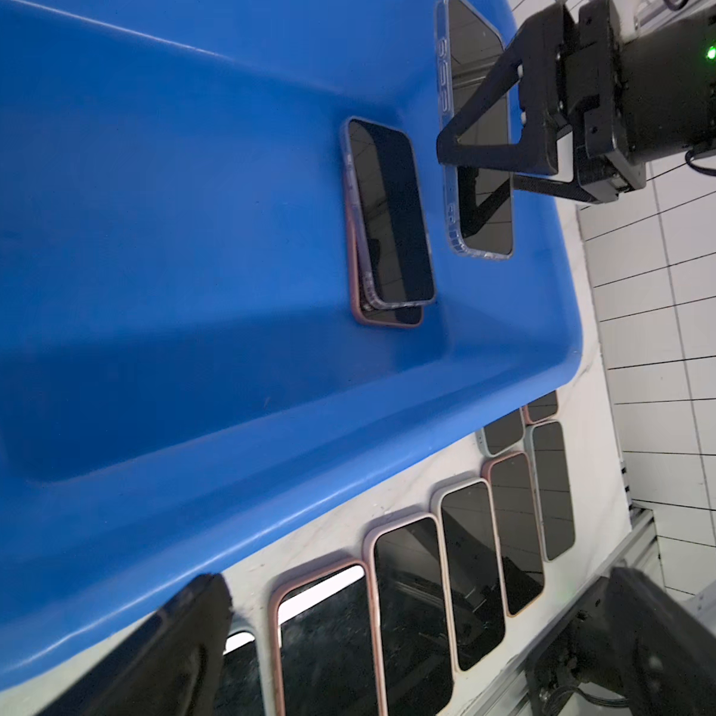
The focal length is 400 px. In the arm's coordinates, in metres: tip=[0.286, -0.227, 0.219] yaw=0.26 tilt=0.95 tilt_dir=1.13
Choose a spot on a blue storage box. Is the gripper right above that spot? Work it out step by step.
Blue storage box: at (104, 386)
Spot straight below the gripper: (255, 531)
Gap right in the picture ≈ -0.044 m
Gap up in the picture ≈ 0.061 m
Picture right, in the arm's axes = (cos(yaw), sin(yaw)) = (cos(0.26), sin(0.26)) = (0.966, 0.257)
Picture up, in the arm's axes = (-sin(yaw), cos(yaw)) = (-0.257, 0.966)
Move = gap right × picture right + gap up × picture up = -0.044 × (0.966, 0.257) + 0.061 × (-0.257, 0.966) = (-0.058, 0.048) m
Goal = tip + move = (0.286, -0.227) + (-0.058, 0.048) = (0.228, -0.179) m
Length of the move = √((-0.058)² + 0.048²) = 0.075 m
Lined up (within 0.02 m)? 0.075 ≥ 0.02, so no
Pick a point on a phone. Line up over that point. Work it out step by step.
Phone: at (383, 195)
Spot straight below the gripper: (255, 531)
Gap right in the picture ≈ 0.125 m
Gap up in the picture ≈ 0.225 m
Picture right, in the arm's axes = (cos(yaw), sin(yaw)) = (cos(0.26), sin(0.26)) = (0.966, 0.257)
Picture up, in the arm's axes = (-sin(yaw), cos(yaw)) = (-0.257, 0.966)
Move = gap right × picture right + gap up × picture up = 0.125 × (0.966, 0.257) + 0.225 × (-0.257, 0.966) = (0.063, 0.249) m
Goal = tip + move = (0.286, -0.227) + (0.063, 0.249) = (0.349, 0.022) m
Length of the move = √(0.063² + 0.249²) = 0.257 m
Lined up before moving (within 0.02 m)? 0.257 ≥ 0.02, so no
